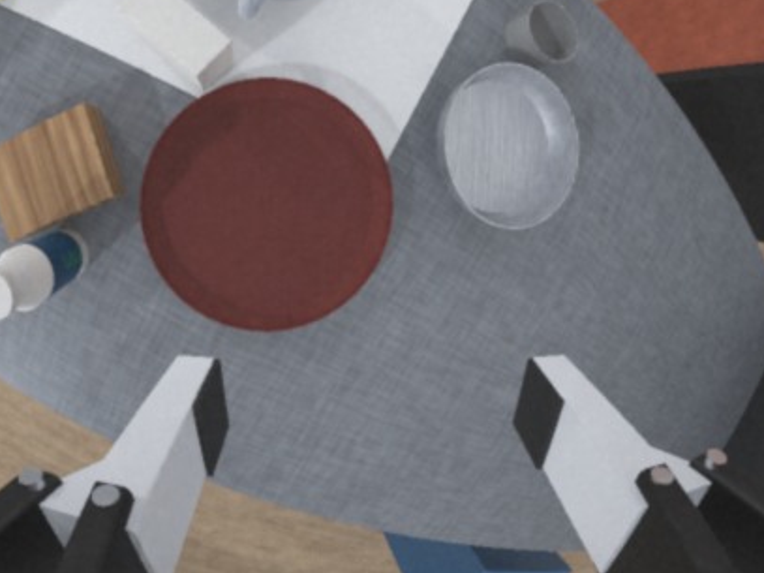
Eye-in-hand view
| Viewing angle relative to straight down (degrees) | 24 |
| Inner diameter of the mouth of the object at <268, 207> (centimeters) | 20.1 |
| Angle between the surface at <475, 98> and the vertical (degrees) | 90 |
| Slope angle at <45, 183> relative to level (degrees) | 0 |
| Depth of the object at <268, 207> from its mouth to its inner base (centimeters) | 1.3 |
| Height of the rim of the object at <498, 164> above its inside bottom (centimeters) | 3.4 |
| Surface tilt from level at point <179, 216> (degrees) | 0 |
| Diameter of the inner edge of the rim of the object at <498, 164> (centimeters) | 14.3 |
